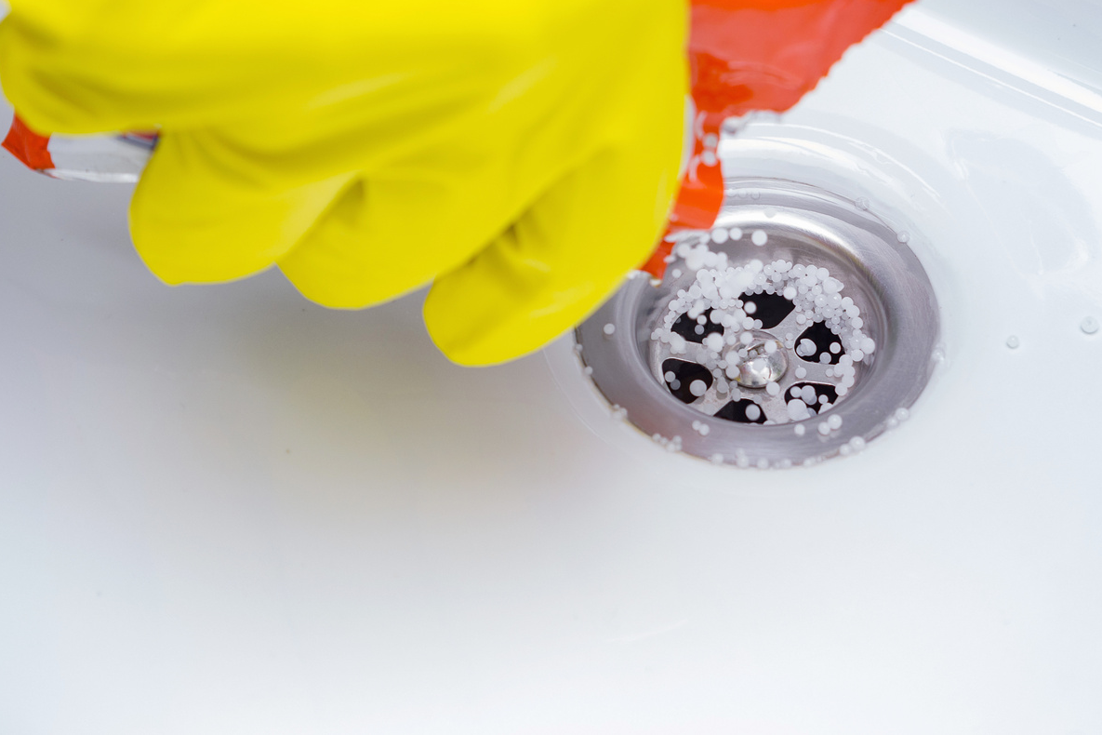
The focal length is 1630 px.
Would the metal drain strainer go between two walls 5.8 cm apart?
1) No 2) Yes
1
